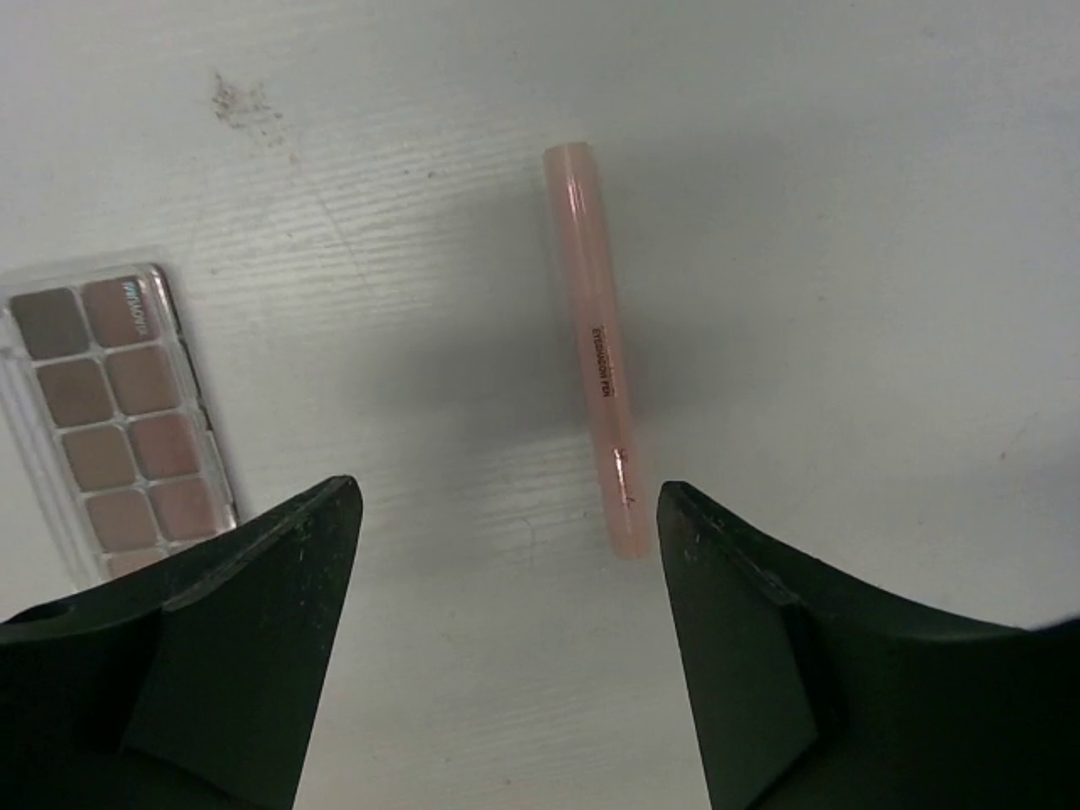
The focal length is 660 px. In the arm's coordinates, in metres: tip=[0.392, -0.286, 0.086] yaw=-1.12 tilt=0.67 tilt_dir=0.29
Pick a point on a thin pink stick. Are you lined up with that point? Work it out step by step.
Thin pink stick: pixel (567, 164)
Spot straight below the gripper: (491, 424)
Gap right in the image ≈ 0.022 m
Gap up in the image ≈ 0.078 m
Image right, in the arm's axes = (cos(yaw), sin(yaw)) = (cos(-1.12), sin(-1.12)) = (0.436, -0.900)
Image up, in the arm's axes = (-sin(yaw), cos(yaw)) = (0.900, 0.436)
Move = gap right × image right + gap up × image up = 0.022 × (0.436, -0.900) + 0.078 × (0.900, 0.436) = (0.080, 0.014) m
New position = tip + move = (0.392, -0.286) + (0.080, 0.014) = (0.472, -0.272) m
Distance to move = √(0.080² + 0.014²) = 0.081 m
Lined up (within 0.02 m)? 0.081 ≥ 0.02, so no
